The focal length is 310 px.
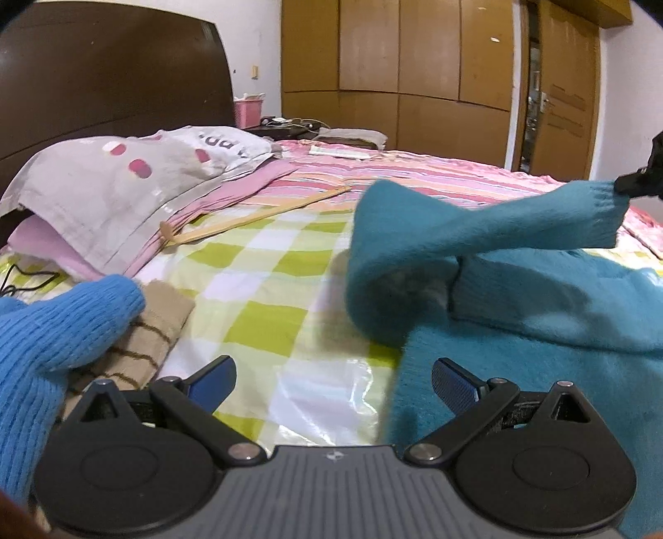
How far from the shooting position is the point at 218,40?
0.935 metres

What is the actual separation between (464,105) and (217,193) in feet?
6.490

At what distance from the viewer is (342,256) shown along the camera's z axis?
1.098 feet

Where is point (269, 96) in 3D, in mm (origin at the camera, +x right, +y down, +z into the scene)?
(-439, -1307, 1795)

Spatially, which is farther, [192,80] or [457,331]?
[192,80]

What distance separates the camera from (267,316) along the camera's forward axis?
0.250m

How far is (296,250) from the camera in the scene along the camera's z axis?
13.94 inches

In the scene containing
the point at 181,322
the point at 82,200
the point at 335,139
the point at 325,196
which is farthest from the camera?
the point at 335,139

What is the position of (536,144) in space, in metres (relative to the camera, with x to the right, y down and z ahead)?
(1.752, -1.234, 2.028)

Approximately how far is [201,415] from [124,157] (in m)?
0.434

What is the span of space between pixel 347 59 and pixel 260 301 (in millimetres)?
2141

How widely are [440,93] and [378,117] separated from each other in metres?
0.480

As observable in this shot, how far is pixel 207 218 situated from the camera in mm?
455

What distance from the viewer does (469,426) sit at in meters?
0.067

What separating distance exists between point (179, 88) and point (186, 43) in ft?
0.713

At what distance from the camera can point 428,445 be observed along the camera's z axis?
6.1cm

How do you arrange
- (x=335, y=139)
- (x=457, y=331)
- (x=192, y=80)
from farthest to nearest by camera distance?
(x=335, y=139) → (x=192, y=80) → (x=457, y=331)

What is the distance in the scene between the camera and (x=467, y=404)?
99 mm

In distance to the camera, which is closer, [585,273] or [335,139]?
[585,273]

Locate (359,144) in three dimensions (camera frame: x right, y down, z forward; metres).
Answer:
(0.107, -0.610, 1.217)

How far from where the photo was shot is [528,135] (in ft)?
6.925

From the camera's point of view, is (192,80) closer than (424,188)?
No
